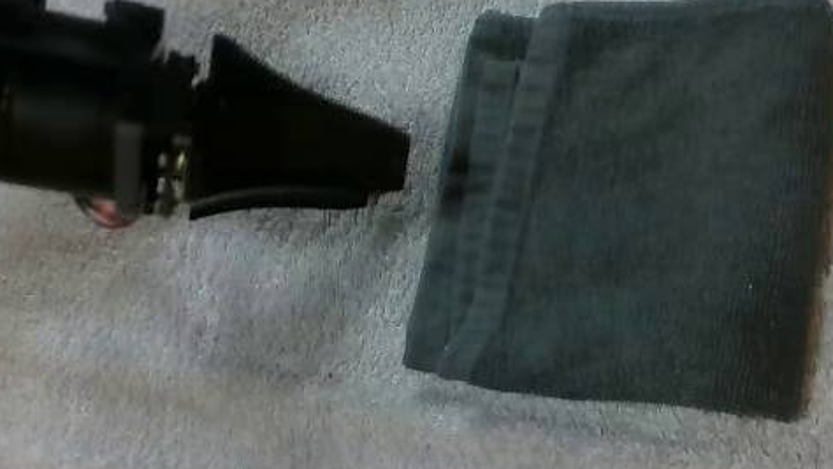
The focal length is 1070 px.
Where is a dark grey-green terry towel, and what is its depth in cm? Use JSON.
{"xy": [626, 248], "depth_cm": 36.7}
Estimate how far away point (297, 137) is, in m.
0.33
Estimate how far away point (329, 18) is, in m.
0.44
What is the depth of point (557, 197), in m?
0.38
